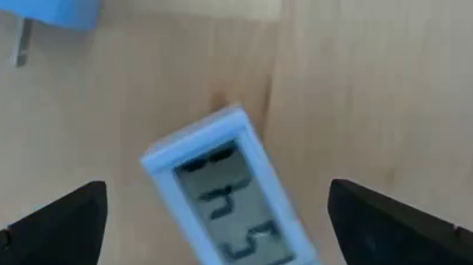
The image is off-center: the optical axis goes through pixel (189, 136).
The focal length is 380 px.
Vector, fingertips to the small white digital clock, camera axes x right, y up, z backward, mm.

(-4, 8, -8)

